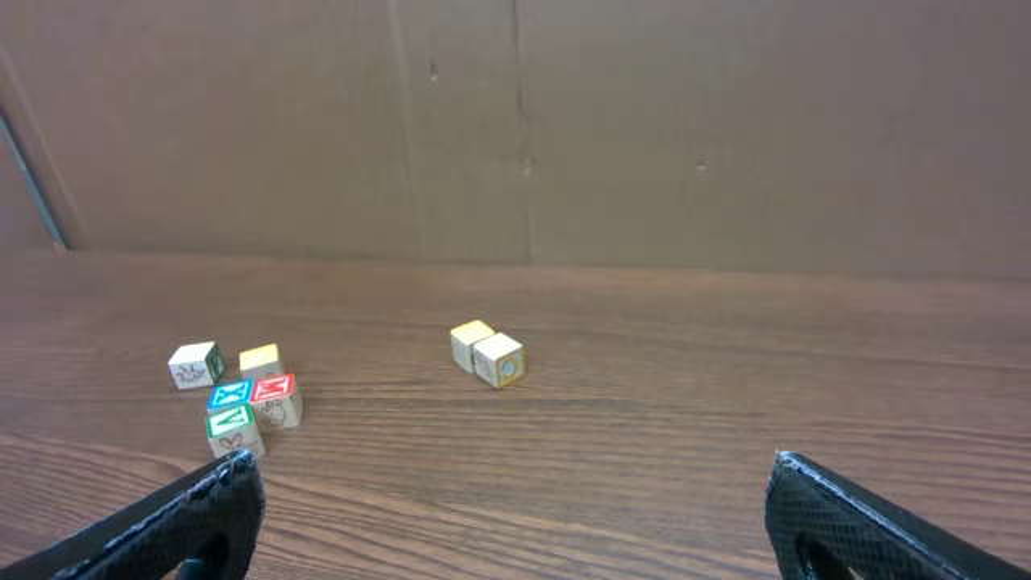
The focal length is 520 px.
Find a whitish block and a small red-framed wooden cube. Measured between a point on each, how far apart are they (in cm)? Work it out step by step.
Whitish block: pixel (500, 356), depth ≈ 41.7 cm
Small red-framed wooden cube: pixel (277, 405), depth ≈ 39.1 cm
Difference in the image plane ≈ 17.0 cm
Depth difference = 41.7 − 39.1 = 2.6 cm
Total distance = √(difference in the image plane² + depth difference²) = √(17.0² + 2.6²) = 17.2 cm
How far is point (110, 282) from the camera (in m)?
0.716
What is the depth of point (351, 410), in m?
0.418
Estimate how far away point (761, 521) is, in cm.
29.5
